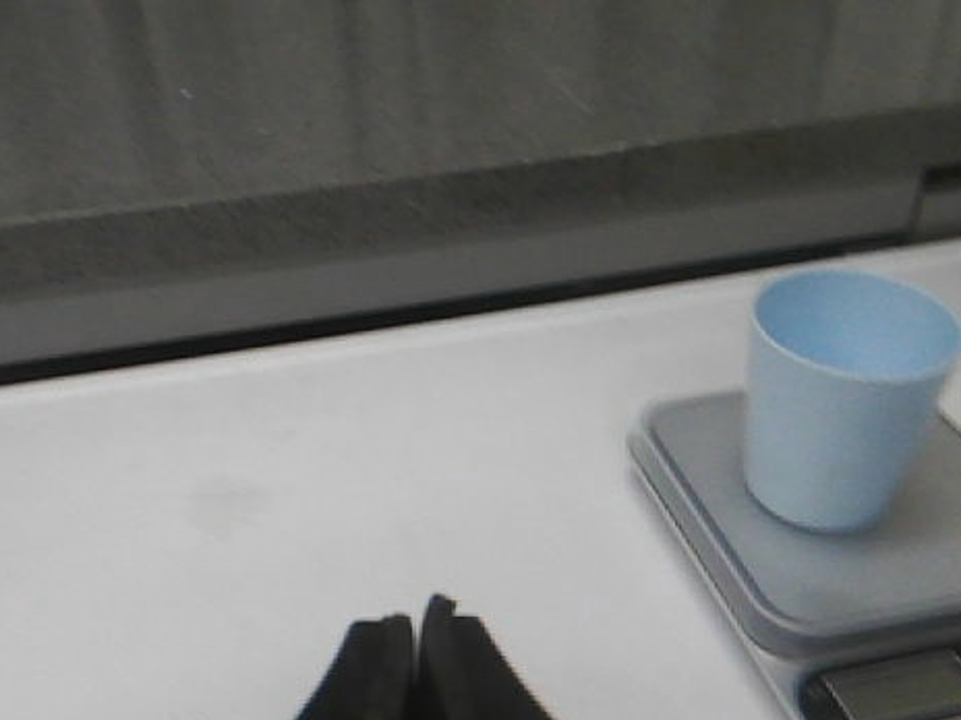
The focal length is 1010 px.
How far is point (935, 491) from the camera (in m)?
0.44
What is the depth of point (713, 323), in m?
0.61
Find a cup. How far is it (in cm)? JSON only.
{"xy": [848, 396], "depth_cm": 36.4}
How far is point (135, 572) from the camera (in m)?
0.46
